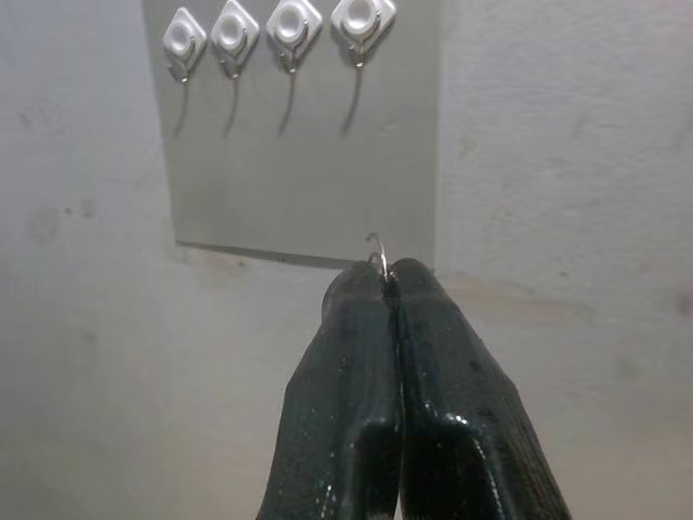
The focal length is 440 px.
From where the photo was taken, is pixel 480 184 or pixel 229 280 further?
pixel 229 280

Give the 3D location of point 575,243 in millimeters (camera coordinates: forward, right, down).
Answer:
(310, 164, -9)

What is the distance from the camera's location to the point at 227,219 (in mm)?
443

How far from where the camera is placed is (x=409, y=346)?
67mm

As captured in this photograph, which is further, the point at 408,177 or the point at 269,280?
the point at 269,280

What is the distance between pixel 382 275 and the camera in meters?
0.091

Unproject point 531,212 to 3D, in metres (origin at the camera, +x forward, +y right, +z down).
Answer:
(0.317, 0.135, -0.031)

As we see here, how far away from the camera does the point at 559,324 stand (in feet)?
1.083

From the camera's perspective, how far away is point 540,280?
327 millimetres

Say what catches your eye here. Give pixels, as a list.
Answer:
- key ring [377,254]

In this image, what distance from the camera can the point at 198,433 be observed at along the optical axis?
0.557 m

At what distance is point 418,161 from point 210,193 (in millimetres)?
220

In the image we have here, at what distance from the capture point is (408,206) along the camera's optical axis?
35.5 centimetres

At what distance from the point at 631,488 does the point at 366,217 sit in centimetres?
30.1

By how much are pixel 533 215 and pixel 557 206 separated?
0.017 meters

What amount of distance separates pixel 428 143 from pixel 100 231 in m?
0.423

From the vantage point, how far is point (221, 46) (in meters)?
0.380

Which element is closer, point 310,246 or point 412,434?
point 412,434
